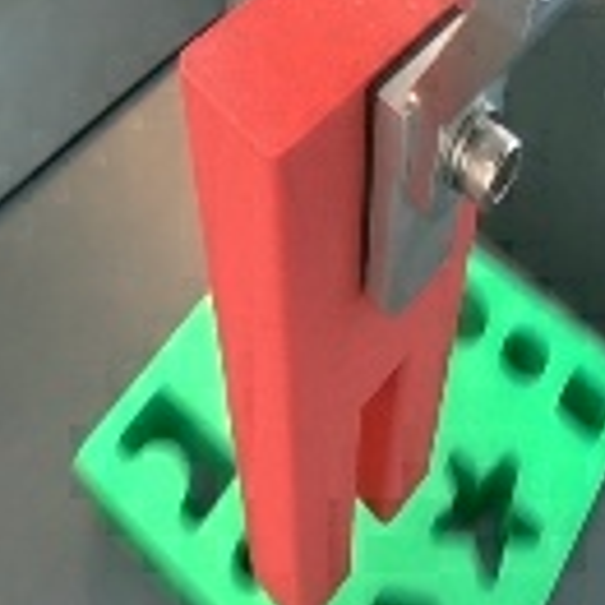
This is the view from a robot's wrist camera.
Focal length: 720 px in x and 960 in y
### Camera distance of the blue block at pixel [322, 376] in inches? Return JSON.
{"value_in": null}

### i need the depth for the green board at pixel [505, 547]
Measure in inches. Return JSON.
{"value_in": 15.4}

